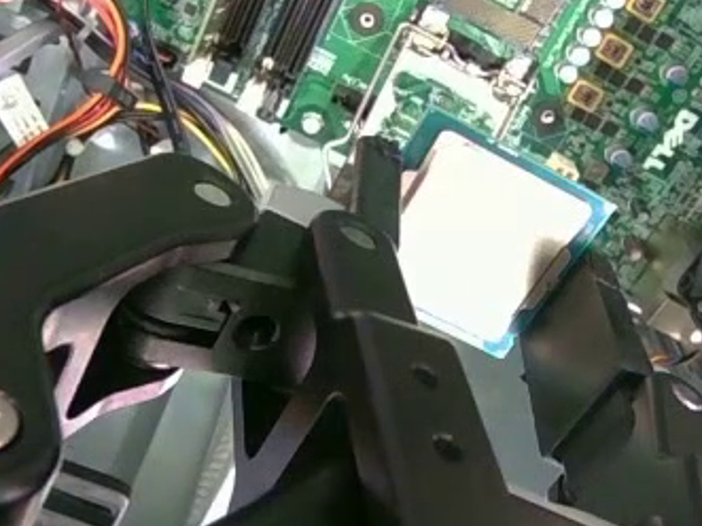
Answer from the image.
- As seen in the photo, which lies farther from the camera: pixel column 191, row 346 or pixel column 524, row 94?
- Pixel column 524, row 94 is farther.
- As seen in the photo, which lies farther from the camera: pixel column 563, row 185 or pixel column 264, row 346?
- Pixel column 563, row 185 is farther.
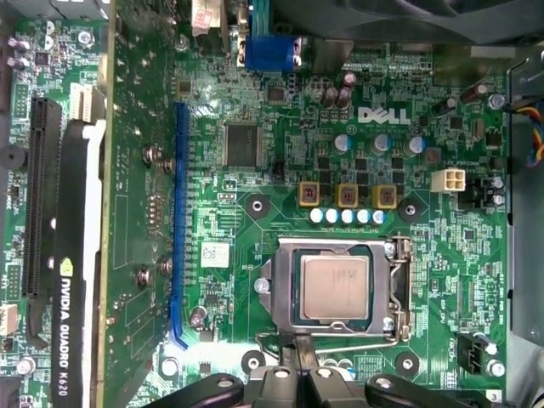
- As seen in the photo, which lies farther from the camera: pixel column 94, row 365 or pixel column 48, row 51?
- Pixel column 48, row 51 is farther.
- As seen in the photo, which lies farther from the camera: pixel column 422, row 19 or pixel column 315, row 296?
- Pixel column 315, row 296 is farther.
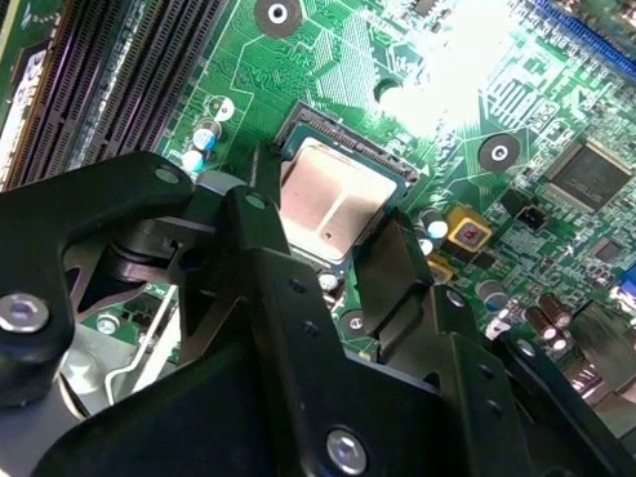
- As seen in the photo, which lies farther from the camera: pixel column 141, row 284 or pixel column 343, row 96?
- Pixel column 343, row 96 is farther.
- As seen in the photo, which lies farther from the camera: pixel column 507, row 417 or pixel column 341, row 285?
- Pixel column 341, row 285 is farther.
